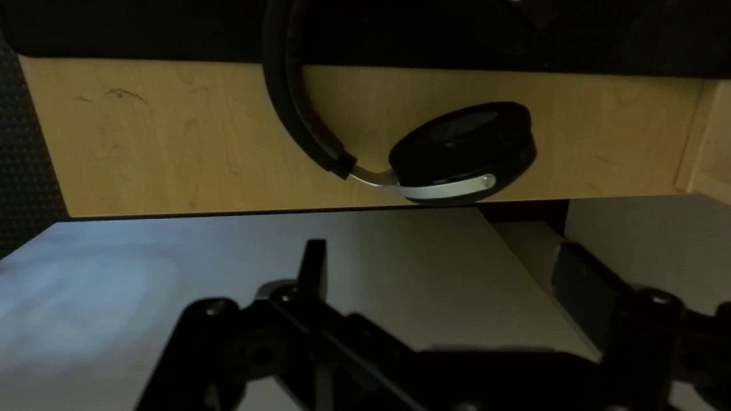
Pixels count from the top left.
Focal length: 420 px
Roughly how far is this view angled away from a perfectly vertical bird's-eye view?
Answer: about 24 deg
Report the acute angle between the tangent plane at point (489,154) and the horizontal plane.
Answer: about 38 deg
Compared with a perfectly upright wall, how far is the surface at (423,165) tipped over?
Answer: about 32 deg
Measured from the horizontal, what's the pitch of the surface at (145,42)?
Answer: about 0 deg
